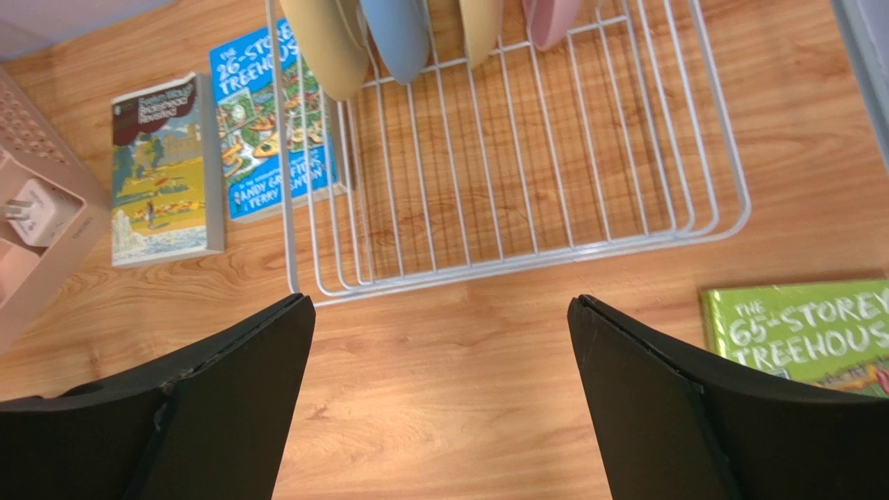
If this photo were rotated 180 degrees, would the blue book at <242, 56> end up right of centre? Yes.
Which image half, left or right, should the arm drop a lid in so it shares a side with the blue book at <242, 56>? Left.
